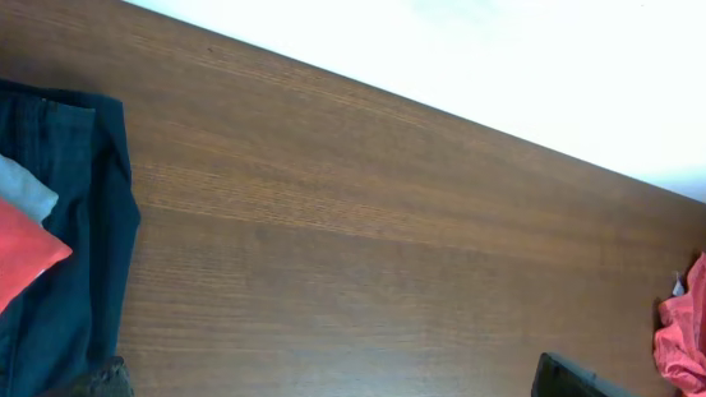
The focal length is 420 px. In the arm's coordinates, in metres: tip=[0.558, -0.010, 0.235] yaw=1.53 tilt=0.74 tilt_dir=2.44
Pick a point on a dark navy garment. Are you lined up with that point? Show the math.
Dark navy garment: at (55, 128)
Spot straight below the gripper: (174, 305)
Error right in the image ≈ -0.076 m
Error up in the image ≈ 0.105 m
Image right, in the arm's axes = (cos(yaw), sin(yaw)) = (cos(1.53), sin(1.53)) = (0.041, 0.999)
Image up, in the arm's axes = (-sin(yaw), cos(yaw)) = (-0.999, 0.041)
Move = error right × image right + error up × image up = -0.076 × (0.041, 0.999) + 0.105 × (-0.999, 0.041) = (-0.108, -0.072) m
Target = tip + move = (0.558, -0.010) + (-0.108, -0.072) = (0.450, -0.082) m
Length of the move = √((-0.108)² + (-0.072)²) = 0.130 m
Lined up (within 0.02 m)? 0.130 ≥ 0.02, so no
